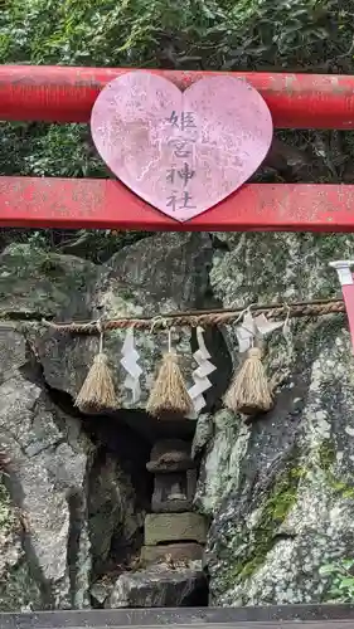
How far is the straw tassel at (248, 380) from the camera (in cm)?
347.7
